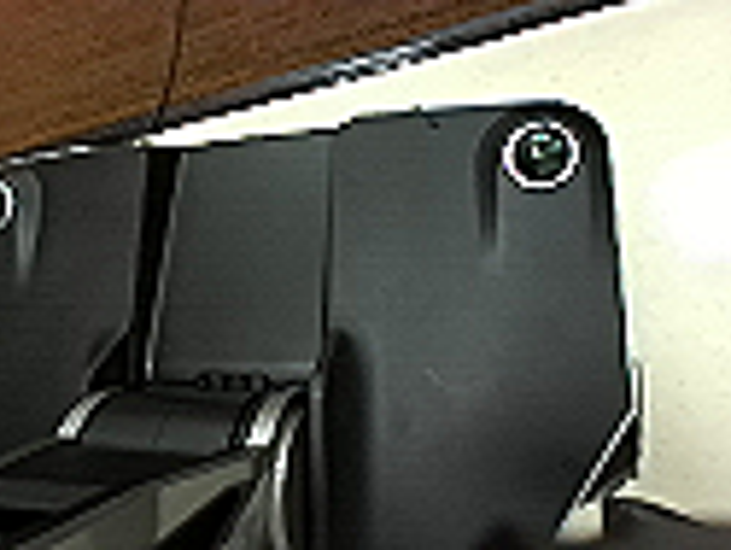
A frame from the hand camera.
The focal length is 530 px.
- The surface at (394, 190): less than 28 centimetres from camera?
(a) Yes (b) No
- b
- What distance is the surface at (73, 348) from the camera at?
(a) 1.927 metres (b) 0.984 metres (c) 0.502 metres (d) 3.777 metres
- c
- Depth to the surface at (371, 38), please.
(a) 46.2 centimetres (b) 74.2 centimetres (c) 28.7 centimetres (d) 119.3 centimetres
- b
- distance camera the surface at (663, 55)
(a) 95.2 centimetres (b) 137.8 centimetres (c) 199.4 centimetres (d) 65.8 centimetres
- d
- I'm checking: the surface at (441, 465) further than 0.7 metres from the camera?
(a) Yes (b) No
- b
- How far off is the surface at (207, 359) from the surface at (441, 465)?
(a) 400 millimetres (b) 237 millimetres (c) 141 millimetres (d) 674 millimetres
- b
